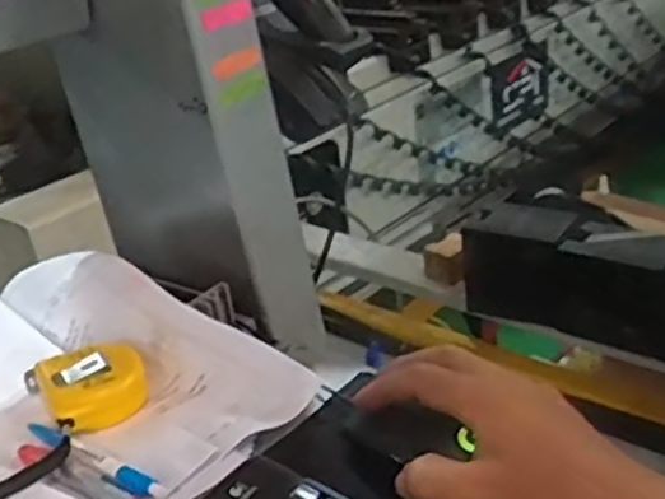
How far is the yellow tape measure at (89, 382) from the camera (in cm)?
57.7
